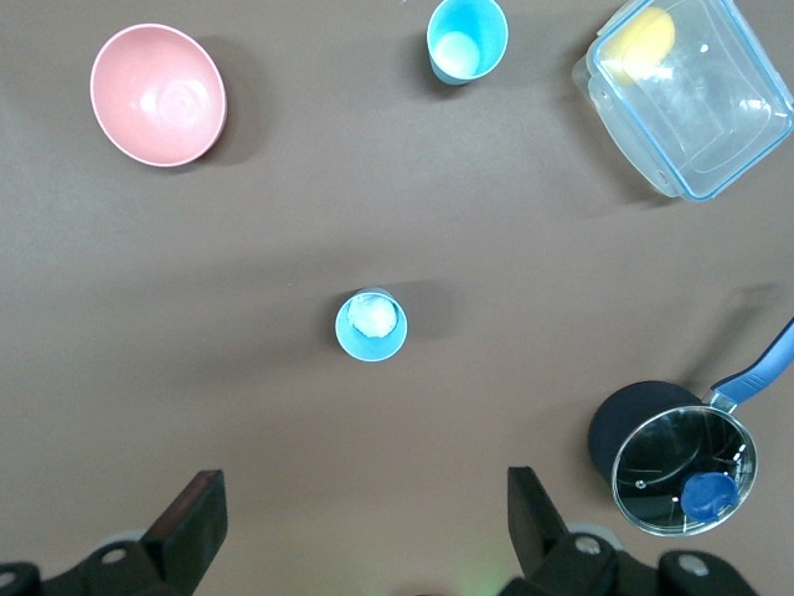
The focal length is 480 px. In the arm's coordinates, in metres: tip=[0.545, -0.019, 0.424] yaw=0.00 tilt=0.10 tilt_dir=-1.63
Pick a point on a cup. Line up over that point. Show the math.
Cup: at (370, 322)
Going straight down, the gripper lands at: (389, 272)
Offset right in the image: about -0.024 m
Offset up in the image: about -0.056 m
Image right, in the arm's axes = (cos(yaw), sin(yaw)) = (cos(0.00), sin(0.00)) = (1.000, 0.000)
Image up, in the arm's axes = (-sin(yaw), cos(yaw)) = (0.000, 1.000)
Move = offset right * image right + offset up * image up = -0.024 * (1.000, 0.000) + (-0.056) * (0.000, 1.000) = (-0.024, -0.056) m
New position = tip + move = (0.545, -0.019) + (-0.024, -0.056) = (0.521, -0.075) m
Length of the move = sqrt((-0.024)^2 + (-0.056)^2) = 0.061 m
Lined up to begin with (within 0.02 m)? 0.061 >= 0.02, so no
